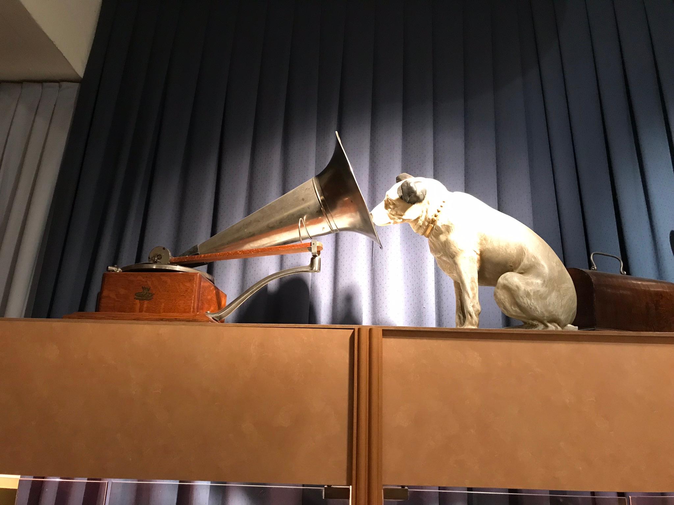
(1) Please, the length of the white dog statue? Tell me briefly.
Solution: around 1.6 feet
